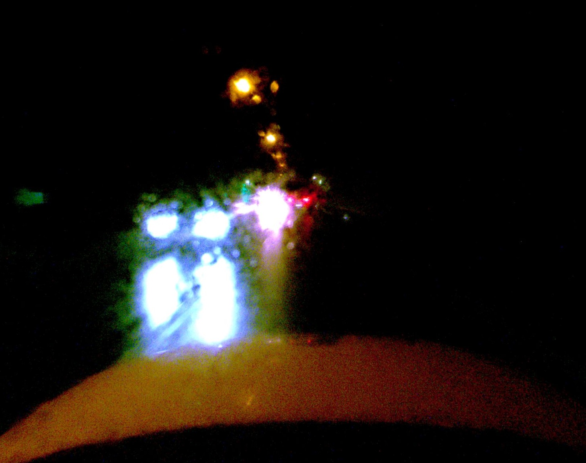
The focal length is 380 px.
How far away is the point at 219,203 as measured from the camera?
12.8 meters

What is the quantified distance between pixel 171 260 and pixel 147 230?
152 inches

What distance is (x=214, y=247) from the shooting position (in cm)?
1275

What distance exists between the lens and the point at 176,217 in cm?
1266

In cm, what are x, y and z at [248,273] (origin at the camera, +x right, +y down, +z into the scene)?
(-91, 83, 785)

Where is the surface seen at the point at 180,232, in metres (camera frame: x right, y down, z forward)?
(-3.75, 0.03, 12.69)

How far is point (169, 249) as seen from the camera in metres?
12.6

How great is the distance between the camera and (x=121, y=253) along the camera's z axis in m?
10.4

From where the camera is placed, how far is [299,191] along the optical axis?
94.9 feet

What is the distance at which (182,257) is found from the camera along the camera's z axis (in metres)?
12.6

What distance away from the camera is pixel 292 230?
95.3ft

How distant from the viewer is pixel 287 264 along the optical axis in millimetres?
8413

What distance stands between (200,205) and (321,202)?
17142 mm

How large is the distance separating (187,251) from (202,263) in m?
0.62

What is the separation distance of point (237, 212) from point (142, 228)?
471cm

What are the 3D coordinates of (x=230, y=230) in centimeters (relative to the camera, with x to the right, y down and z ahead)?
(-217, -6, 1307)

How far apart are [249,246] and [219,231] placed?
7.64 ft
